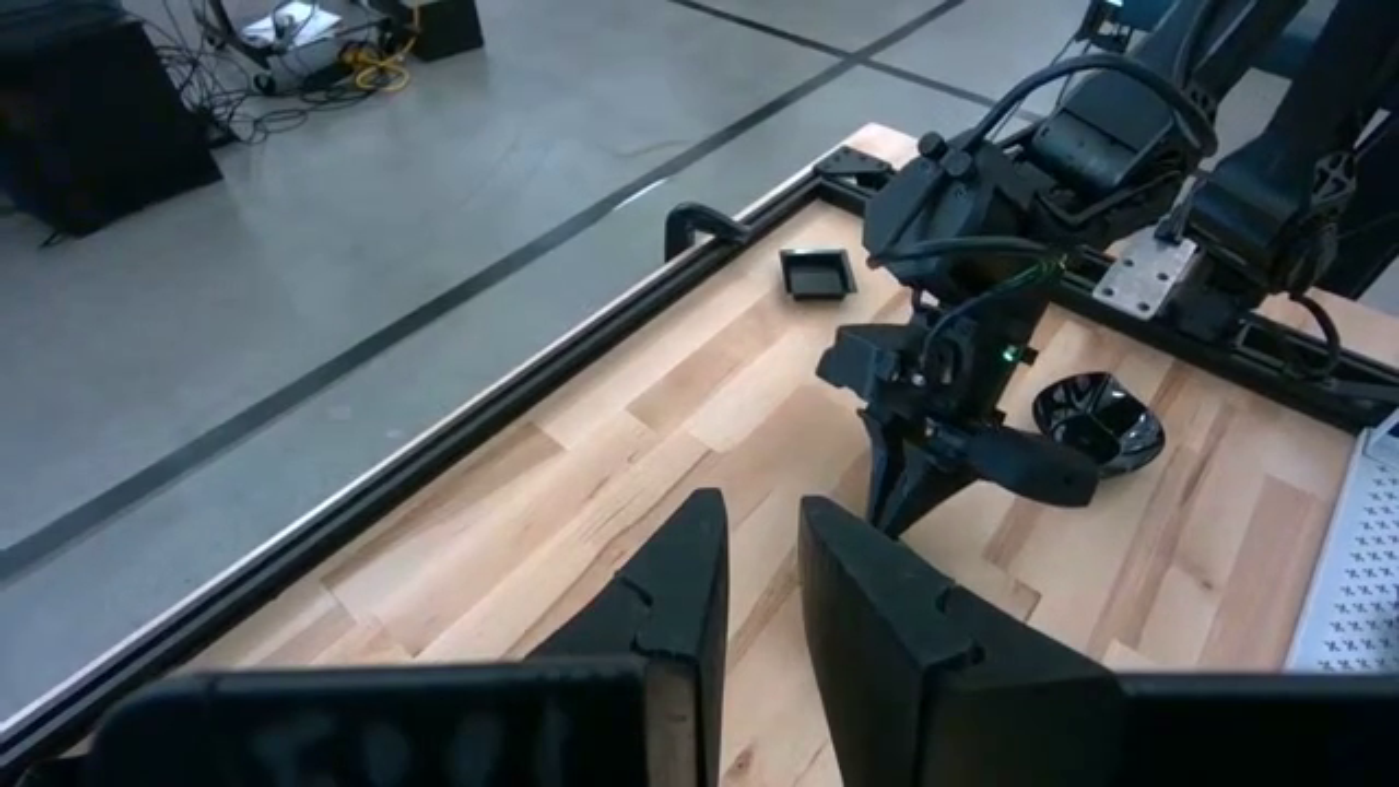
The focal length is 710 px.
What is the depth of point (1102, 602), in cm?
43.6
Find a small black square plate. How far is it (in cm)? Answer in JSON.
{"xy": [818, 280], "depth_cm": 62.8}
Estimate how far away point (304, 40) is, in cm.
272.5
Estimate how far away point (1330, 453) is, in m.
0.516
